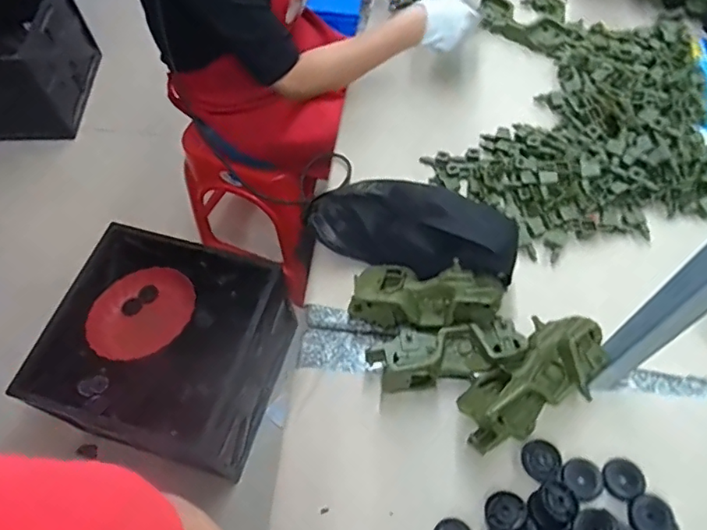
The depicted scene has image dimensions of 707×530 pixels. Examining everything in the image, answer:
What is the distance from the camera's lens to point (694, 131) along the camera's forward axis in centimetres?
84.3

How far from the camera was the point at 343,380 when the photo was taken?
0.675 metres

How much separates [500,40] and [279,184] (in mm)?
512

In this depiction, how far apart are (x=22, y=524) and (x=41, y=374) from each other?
3.674 ft

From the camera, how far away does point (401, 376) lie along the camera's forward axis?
0.619 metres

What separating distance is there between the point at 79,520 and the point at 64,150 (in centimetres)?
217.6

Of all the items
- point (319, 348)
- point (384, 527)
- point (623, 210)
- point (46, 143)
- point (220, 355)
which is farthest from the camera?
point (46, 143)

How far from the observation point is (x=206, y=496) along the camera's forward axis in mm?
1314

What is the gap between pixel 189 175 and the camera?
1.266 meters

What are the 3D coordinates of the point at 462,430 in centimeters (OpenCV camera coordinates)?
(12.9, 19.6, 63.6)

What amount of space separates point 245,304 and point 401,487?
72.9 cm

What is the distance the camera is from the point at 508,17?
39.24 inches

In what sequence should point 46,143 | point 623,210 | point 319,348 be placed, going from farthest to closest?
1. point 46,143
2. point 623,210
3. point 319,348

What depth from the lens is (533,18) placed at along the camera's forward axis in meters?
1.001

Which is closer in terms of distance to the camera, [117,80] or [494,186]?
[494,186]

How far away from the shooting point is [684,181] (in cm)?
78.4

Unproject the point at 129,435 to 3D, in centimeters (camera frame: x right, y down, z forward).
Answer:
(-48.5, 36.9, 116.4)

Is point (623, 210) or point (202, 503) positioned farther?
point (202, 503)

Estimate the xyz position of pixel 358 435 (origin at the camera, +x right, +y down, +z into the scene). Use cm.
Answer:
(0.6, 20.4, 64.5)

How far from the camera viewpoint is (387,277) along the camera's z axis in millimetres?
691

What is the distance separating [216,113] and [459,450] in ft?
2.550

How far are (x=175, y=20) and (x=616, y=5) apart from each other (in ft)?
2.670
